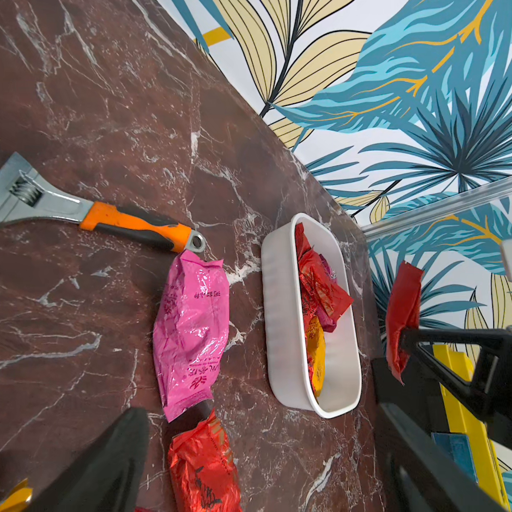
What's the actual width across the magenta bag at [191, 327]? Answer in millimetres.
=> About 63 millimetres.
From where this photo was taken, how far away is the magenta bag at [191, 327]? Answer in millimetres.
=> The depth is 243 millimetres.
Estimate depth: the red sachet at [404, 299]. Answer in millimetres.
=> I'd say 281 millimetres.
